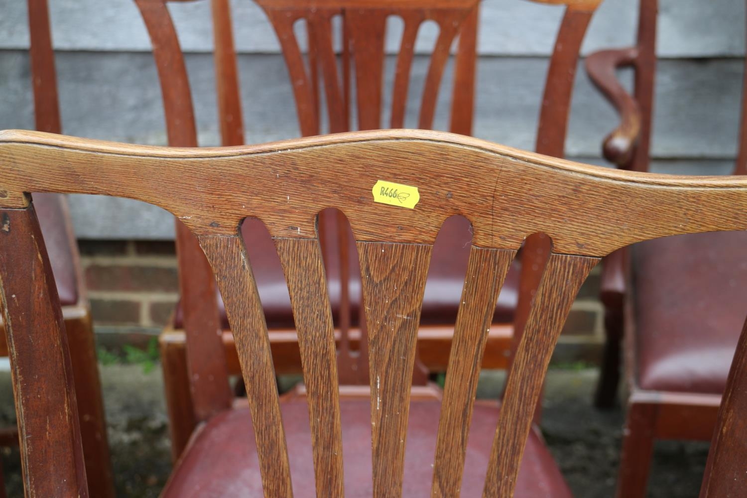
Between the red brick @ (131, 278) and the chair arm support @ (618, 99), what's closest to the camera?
Looks like the chair arm support.
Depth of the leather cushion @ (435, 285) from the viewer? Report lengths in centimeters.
That's 147.7 centimeters.
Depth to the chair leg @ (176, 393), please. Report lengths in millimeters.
That's 1485 millimeters.
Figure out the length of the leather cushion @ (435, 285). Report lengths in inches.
About 18.9 inches.
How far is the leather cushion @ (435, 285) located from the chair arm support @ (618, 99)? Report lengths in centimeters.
About 37.4 centimeters, straight-line.
